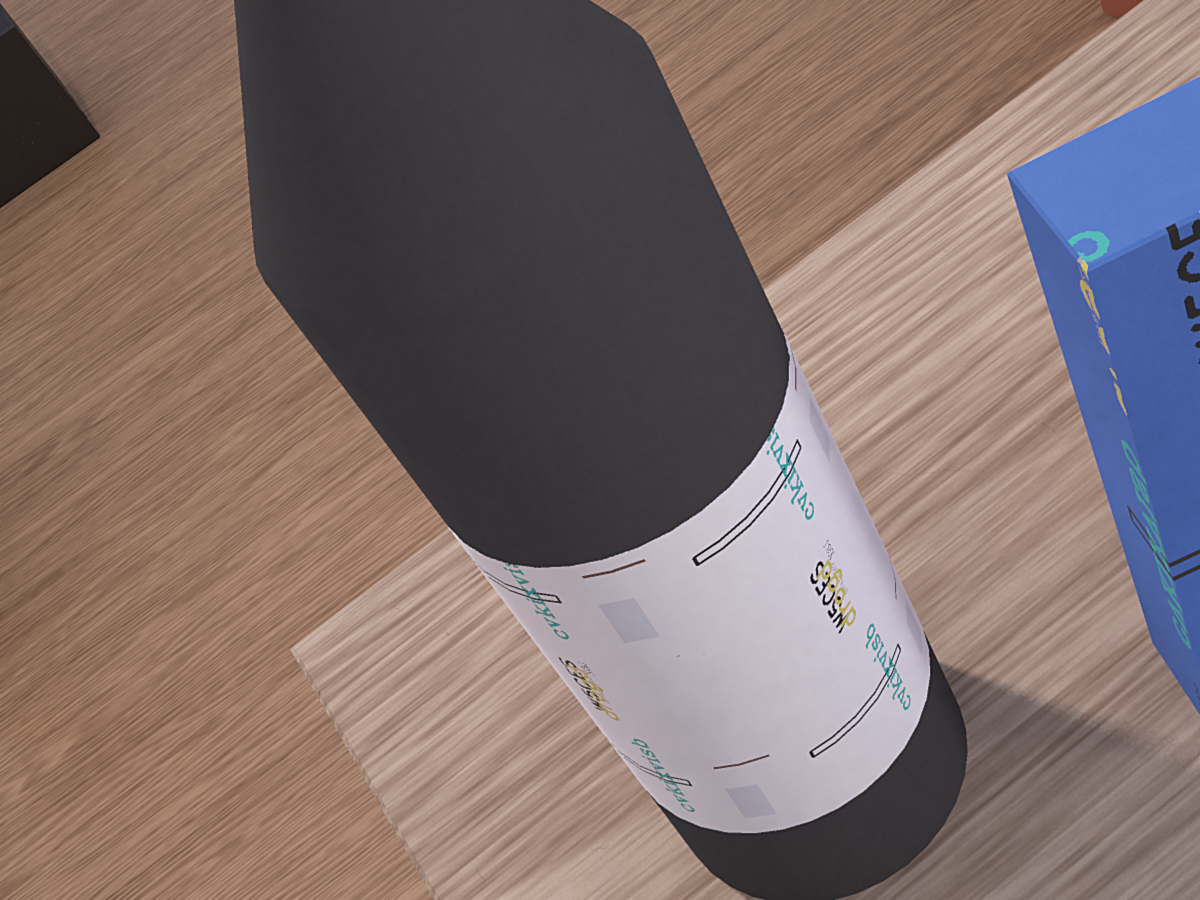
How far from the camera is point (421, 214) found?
284mm

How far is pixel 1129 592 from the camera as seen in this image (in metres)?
0.47

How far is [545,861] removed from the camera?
1.601 feet

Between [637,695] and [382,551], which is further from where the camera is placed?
[382,551]

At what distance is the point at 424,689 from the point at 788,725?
0.20 m

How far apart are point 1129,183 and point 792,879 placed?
209 millimetres

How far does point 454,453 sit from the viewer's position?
32.1cm

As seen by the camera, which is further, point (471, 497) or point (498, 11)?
point (471, 497)

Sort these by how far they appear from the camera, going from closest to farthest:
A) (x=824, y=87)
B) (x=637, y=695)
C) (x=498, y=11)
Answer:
(x=498, y=11) < (x=637, y=695) < (x=824, y=87)

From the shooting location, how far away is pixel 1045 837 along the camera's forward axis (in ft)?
1.40

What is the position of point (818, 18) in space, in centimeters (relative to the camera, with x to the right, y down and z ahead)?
(26.2, -51.7, 195.1)

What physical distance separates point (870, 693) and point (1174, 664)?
9.3 cm

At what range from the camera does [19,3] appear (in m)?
3.11

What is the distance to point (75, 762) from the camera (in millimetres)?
1617

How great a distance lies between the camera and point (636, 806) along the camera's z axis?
0.49 m

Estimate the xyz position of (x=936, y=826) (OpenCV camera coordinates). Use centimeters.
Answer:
(9.1, 10.2, 44.0)

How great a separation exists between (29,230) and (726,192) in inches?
46.80

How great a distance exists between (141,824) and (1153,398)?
53.29 inches

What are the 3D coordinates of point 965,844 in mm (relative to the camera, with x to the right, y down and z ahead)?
(98, 106, 436)

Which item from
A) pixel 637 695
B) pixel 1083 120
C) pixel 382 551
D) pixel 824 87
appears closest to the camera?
pixel 637 695

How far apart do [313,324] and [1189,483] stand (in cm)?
19.1

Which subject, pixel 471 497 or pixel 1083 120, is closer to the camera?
pixel 471 497

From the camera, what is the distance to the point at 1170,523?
36.2cm
